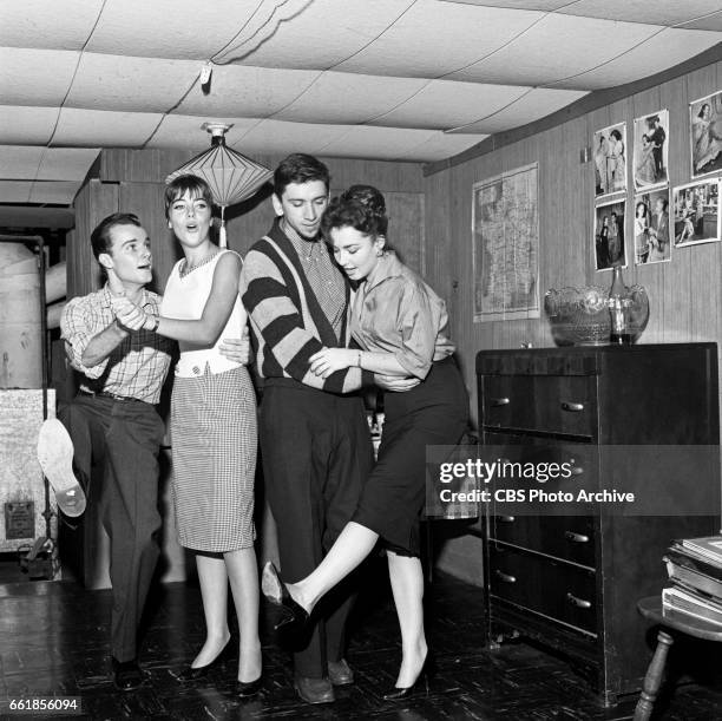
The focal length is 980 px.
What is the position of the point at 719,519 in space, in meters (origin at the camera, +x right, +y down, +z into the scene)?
(1.29, 0.57, 3.52)

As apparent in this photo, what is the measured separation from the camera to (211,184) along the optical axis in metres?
4.91

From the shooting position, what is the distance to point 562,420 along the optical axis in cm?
351

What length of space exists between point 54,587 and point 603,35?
3.88 metres

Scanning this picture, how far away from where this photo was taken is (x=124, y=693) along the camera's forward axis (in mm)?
3467

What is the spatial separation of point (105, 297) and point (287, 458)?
1002mm

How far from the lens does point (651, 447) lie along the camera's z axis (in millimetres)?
3410

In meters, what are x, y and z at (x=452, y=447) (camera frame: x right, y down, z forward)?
(0.32, 0.30, 3.40)

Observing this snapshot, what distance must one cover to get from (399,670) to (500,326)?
1915mm

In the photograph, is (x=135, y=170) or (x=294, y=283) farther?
(x=135, y=170)

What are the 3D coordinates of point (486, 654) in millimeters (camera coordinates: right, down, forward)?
(499, 1168, 3895)

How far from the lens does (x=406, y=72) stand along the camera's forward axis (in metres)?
3.68

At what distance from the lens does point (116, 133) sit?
4695 mm

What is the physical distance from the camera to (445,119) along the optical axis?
4480 millimetres

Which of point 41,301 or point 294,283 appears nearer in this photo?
point 294,283

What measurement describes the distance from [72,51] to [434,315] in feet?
5.05

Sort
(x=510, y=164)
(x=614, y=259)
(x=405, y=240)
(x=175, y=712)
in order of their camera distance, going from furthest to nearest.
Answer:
(x=405, y=240), (x=510, y=164), (x=614, y=259), (x=175, y=712)

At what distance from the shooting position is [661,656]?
283cm

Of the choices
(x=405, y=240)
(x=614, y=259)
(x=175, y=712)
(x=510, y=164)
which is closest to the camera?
(x=175, y=712)

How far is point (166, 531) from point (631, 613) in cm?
272

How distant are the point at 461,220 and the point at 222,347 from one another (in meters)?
2.22

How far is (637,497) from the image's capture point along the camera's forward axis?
3.38 metres
